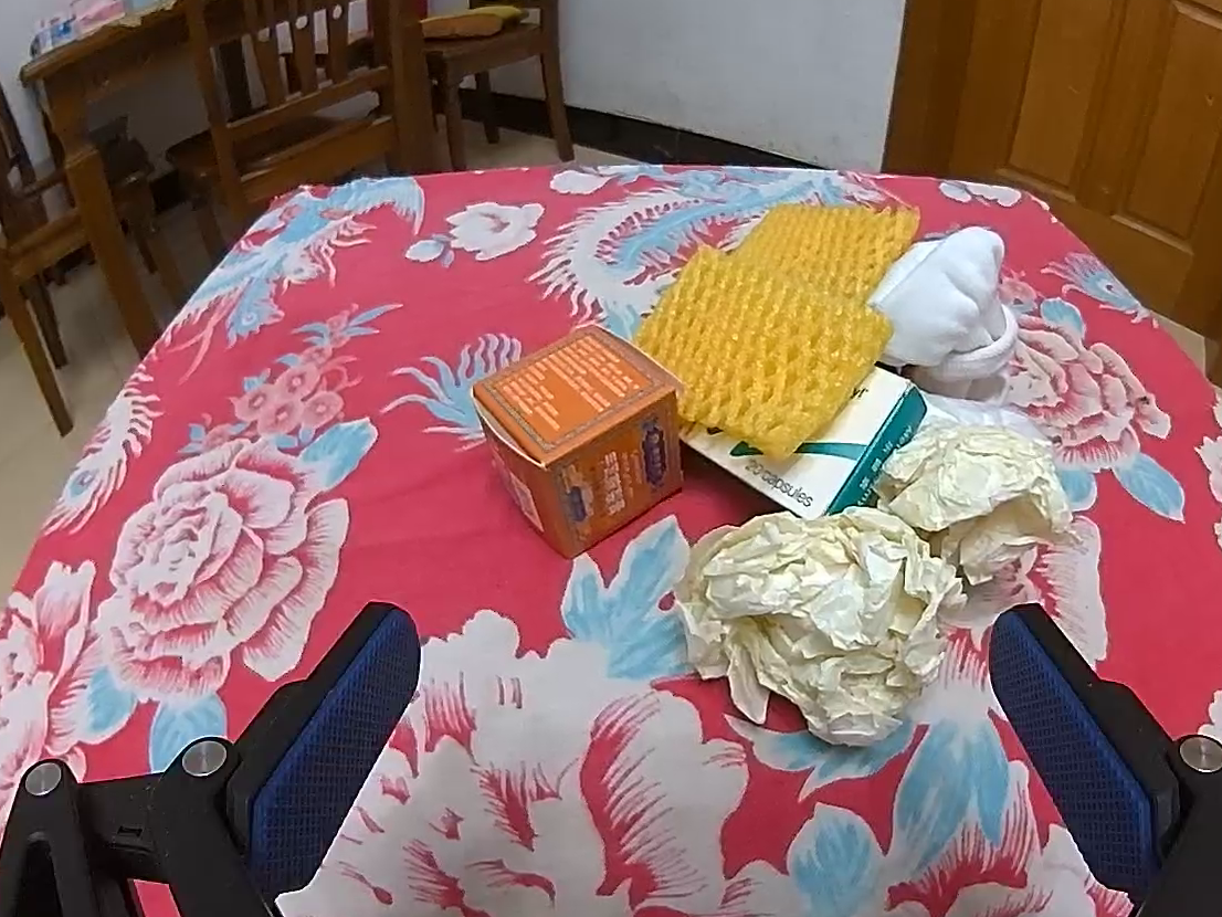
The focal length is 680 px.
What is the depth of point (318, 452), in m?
0.234
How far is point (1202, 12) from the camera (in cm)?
98.4
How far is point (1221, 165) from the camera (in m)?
1.142
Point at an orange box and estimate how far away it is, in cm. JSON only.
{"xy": [581, 421], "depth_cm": 18.9}
